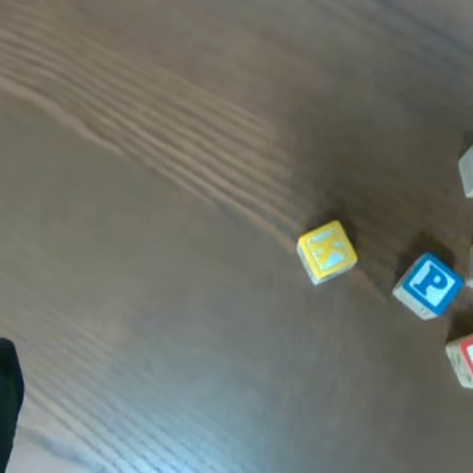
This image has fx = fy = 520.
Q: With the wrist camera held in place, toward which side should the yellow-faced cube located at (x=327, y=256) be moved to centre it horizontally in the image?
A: left
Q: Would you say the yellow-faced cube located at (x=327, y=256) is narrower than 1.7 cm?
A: no
